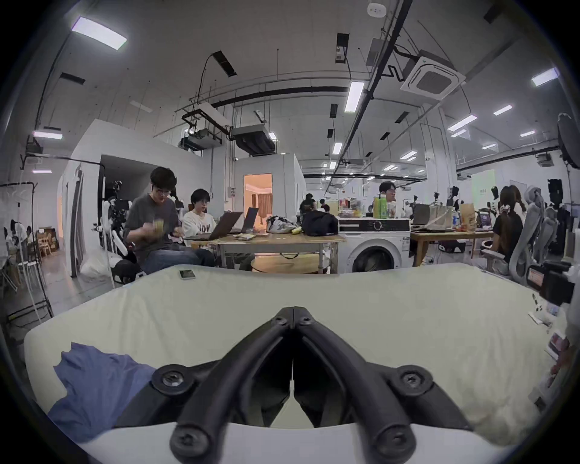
is the spot at pixel (x=243, y=158) nearer to camera compared to the spot at pixel (x=193, y=134)
Return a boolean. False
Report the point-to-point distance between the spot at pixel (x=414, y=281) and the spot at pixel (x=172, y=195). 12.9 ft
Given the spot at pixel (x=172, y=195) and the spot at pixel (x=414, y=281), return the one farther from the camera. The spot at pixel (x=172, y=195)
Along the viewing direction, how far away is the spot at pixel (x=210, y=261)? 4.2 ft
